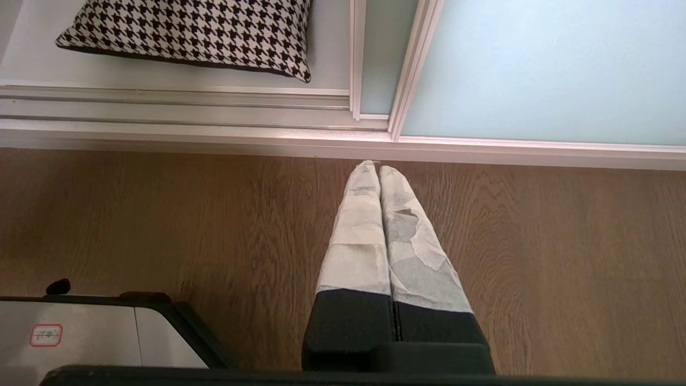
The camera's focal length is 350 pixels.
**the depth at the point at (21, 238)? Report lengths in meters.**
0.653

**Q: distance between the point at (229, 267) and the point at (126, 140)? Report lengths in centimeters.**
31.9

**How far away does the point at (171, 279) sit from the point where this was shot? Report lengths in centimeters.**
63.6

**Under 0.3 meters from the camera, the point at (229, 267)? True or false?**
False.

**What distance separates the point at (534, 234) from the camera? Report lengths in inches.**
26.0

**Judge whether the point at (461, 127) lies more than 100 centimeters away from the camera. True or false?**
False.

